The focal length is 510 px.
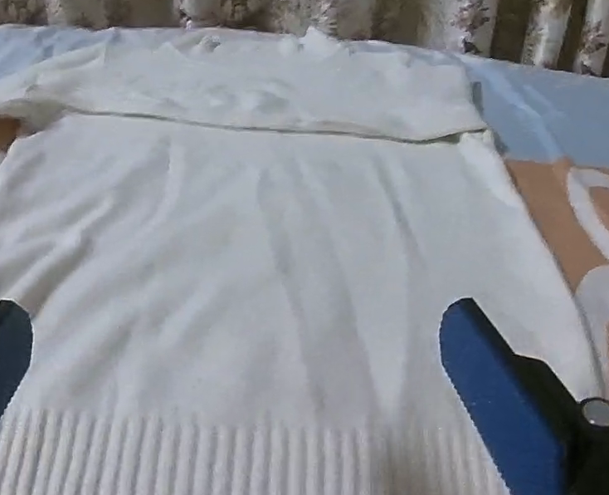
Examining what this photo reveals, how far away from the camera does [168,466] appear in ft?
0.629

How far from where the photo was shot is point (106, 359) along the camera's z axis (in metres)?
0.227

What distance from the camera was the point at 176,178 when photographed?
341 millimetres

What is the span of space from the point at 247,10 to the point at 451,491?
31.07 inches

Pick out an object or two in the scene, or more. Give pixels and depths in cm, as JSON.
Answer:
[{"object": "sweater", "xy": [246, 264], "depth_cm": 28.5}]

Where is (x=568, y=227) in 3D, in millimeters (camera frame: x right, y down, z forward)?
(195, -8, 342)

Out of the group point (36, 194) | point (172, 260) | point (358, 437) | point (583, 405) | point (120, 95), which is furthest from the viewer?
point (120, 95)

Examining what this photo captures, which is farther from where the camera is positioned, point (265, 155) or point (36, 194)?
point (265, 155)

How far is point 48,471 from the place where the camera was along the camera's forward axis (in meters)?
0.179

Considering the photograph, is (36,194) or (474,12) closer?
(36,194)

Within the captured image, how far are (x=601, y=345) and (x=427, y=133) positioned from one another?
0.745ft

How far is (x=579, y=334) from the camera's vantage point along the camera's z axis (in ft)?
0.825

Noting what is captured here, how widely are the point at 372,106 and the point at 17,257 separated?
31.6cm

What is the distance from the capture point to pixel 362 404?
0.224 m

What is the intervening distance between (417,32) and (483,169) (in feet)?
1.652

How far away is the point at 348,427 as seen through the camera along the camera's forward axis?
0.215 m

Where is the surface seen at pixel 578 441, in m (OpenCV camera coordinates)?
(0.045, 0.033, 0.070)

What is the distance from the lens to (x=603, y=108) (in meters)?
0.505
